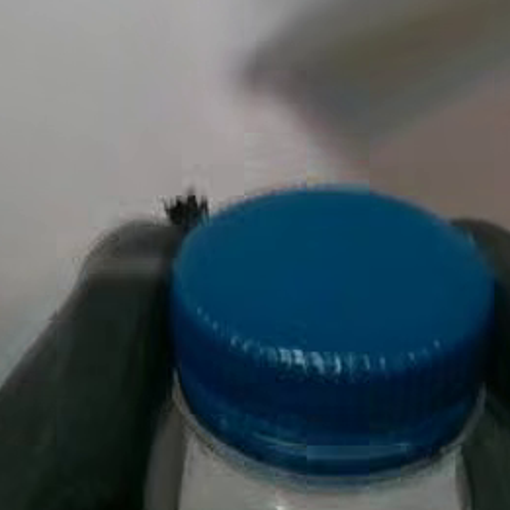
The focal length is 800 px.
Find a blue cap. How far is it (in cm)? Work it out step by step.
Position in the image: (333, 305)
Endpoints: (174, 331), (487, 331)
Apparent span = 487 − 174 = 313 px
Actual span ≈ 2.7 cm
Distance from the camera = focal length × actual span / apparent span = 800 × 2.7 / 313 = 6.9 cm
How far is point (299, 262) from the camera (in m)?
0.073
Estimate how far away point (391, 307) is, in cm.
6.9
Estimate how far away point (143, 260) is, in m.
0.077
